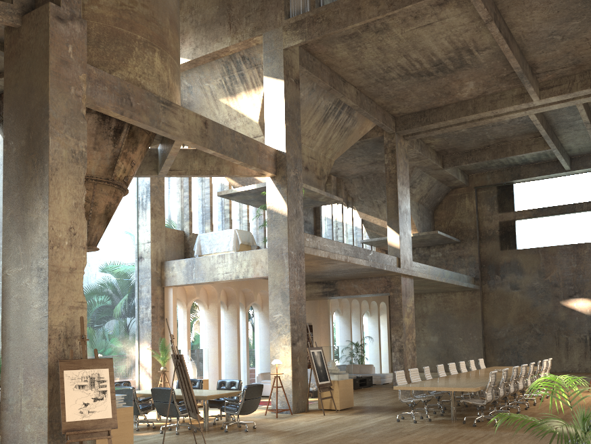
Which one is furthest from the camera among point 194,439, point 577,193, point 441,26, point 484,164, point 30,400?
point 577,193

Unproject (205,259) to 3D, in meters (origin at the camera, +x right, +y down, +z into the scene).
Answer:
(-2.43, 1.01, 16.02)

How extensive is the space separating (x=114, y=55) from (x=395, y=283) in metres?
12.5

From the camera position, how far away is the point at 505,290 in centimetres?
2750

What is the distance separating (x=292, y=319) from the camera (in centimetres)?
1390

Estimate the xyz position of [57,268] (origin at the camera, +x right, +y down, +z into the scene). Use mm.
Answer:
(-3239, 626, 8045)

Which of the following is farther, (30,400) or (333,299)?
(333,299)

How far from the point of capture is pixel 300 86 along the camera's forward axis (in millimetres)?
17574

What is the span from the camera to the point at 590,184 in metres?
53.0

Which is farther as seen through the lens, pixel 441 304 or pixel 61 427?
pixel 441 304

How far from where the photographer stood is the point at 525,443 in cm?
902

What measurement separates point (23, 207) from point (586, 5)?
1331cm

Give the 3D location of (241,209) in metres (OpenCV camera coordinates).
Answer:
(-1.87, -0.42, 20.71)

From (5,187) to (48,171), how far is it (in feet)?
3.34

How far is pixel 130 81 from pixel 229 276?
19.6ft

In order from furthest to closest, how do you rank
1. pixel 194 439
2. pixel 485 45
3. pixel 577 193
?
pixel 577 193 → pixel 485 45 → pixel 194 439

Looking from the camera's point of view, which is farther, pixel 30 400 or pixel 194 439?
pixel 194 439

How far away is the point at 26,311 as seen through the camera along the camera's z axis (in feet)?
26.5

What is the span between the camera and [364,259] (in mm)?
17643

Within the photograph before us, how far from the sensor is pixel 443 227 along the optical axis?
96.0ft

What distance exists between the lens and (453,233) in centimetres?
2896

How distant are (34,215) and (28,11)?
10.2 feet

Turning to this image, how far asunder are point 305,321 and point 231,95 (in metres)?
6.85
